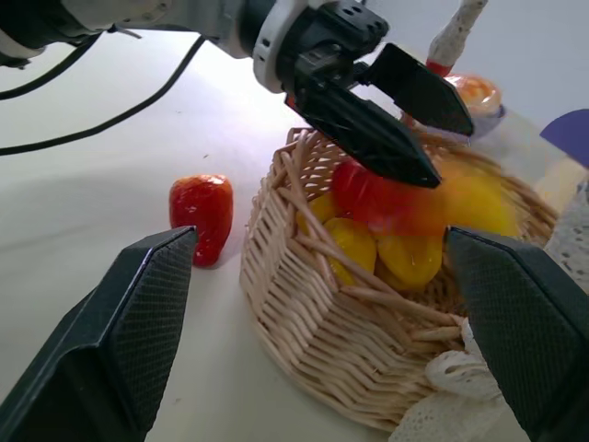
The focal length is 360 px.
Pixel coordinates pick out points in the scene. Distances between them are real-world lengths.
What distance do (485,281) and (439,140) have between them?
7.84 inches

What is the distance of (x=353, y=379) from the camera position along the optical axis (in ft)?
0.59

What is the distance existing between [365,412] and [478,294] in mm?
133

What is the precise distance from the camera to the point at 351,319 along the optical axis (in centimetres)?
15.9

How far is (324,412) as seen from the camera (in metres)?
0.20

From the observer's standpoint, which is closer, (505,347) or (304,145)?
(505,347)

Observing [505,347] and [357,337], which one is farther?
[357,337]

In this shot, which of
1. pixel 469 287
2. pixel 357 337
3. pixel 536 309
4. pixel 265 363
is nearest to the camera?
pixel 536 309

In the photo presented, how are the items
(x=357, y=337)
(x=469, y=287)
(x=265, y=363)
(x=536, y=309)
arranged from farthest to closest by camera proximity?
(x=265, y=363) > (x=357, y=337) > (x=469, y=287) > (x=536, y=309)

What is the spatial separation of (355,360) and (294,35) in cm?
16.3

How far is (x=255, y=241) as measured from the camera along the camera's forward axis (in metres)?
0.21

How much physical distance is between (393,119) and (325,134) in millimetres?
38

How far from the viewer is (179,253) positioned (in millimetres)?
87

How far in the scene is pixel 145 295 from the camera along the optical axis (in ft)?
0.22

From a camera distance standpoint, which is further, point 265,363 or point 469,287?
point 265,363

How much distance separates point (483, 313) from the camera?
0.08m

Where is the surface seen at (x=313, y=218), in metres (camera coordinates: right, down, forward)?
(0.011, -0.001, 0.164)

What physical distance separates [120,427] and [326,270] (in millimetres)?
106

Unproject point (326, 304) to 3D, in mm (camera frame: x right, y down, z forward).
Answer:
(16, 37, 161)

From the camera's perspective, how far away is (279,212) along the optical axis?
0.591ft

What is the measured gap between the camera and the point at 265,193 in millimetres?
211

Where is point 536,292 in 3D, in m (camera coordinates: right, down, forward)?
(0.045, 0.013, 0.065)

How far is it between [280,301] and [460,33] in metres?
0.18
